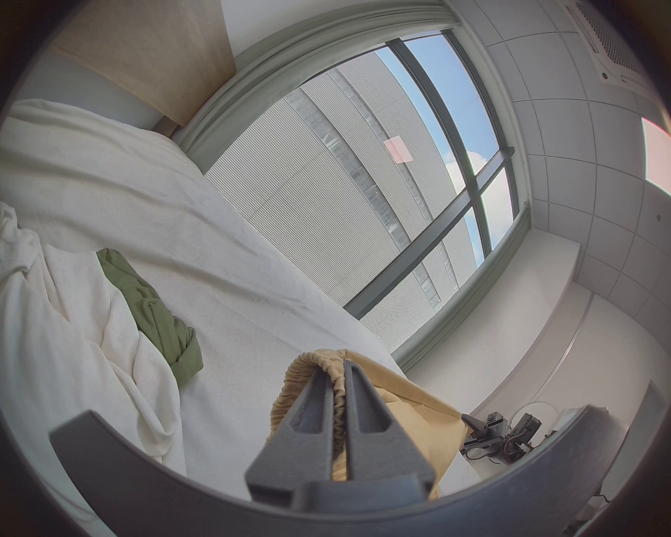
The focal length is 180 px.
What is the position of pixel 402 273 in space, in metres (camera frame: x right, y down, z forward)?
(0.509, 0.032, 1.324)

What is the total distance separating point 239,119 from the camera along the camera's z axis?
0.649 meters

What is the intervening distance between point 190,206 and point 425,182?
58.38 inches

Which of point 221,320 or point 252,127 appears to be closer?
point 221,320

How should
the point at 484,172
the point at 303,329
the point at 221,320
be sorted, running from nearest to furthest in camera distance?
the point at 221,320
the point at 303,329
the point at 484,172

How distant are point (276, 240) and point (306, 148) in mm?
567

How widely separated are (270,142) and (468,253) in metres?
1.969

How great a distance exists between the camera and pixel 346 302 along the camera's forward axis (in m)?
1.413

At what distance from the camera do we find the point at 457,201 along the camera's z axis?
136.3cm

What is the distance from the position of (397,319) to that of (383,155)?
1323 millimetres

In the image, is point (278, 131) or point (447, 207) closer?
point (278, 131)

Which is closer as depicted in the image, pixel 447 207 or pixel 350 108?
pixel 350 108

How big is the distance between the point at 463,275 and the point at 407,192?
115.0 centimetres

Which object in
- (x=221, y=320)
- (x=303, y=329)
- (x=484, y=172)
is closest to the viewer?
(x=221, y=320)

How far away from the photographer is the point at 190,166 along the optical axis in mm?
581

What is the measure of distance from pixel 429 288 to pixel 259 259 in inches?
58.90

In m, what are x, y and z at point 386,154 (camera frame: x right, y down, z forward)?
(0.349, -0.770, 1.071)

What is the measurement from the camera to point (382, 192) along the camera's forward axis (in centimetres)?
116.8

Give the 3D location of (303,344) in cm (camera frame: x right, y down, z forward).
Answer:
(-7.3, 17.7, 40.1)

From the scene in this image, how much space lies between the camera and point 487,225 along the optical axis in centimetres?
153.9

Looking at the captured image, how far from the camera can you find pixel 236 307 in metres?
0.300

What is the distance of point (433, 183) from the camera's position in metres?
1.276

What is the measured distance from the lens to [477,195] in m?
1.301
